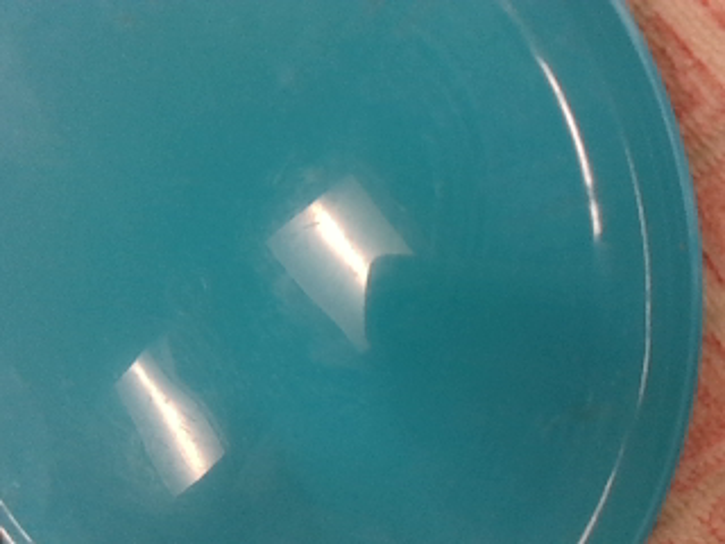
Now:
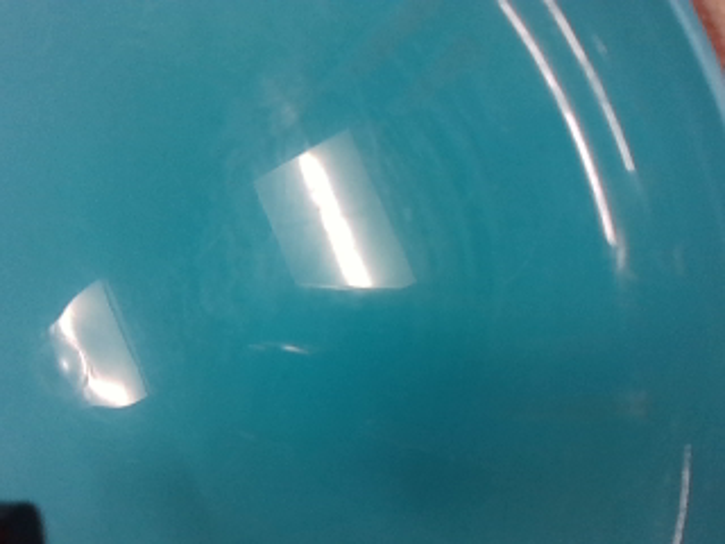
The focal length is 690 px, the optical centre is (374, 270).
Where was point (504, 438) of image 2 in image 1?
[509, 244]
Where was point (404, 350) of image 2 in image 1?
[429, 203]
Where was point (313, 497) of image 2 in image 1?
[387, 327]
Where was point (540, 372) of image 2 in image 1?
[524, 190]
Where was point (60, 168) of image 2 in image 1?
[160, 147]
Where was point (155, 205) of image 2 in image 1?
[234, 153]
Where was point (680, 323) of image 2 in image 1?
[608, 128]
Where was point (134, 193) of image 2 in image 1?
[218, 149]
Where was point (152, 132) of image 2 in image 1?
[223, 102]
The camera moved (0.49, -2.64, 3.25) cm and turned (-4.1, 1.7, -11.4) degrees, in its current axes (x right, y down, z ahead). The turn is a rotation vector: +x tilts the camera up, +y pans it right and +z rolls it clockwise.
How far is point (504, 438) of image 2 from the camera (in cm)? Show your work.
Match in image 1: (509, 244)
Lens distortion: small
With the camera's turn undone = (509, 244) rotated by (4.1, -1.7, 11.4) degrees = (496, 220)
Parallax in y = 220 − 438 = -218 px
Pixels from centre = 220 − 270 = -50 px
Depth = (focal length × move down − pixels from centre × move ahead) / parallax = (690 × (-2.64) − (-50) × 3.25) / (-218) = (-1821.6 − (-162.5)) / (-218) = -1659.1 / (-218) = 7.6 cm
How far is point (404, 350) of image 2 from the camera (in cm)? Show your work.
Match in image 1: (429, 203)
Lens distortion: small
With the camera's turn undone = (429, 203) rotated by (4.1, -1.7, 11.4) degrees = (426, 164)
Parallax in y = 164 − 350 = -186 px
Pixels from centre = 164 − 270 = -106 px
Depth = (focal length × move down − pixels from centre × move ahead) / parallax = (690 × (-2.64) − (-106) × 3.25) / (-186) = (-1821.6 − (-344.5)) / (-186) = -1477.1 / (-186) = 7.9 cm
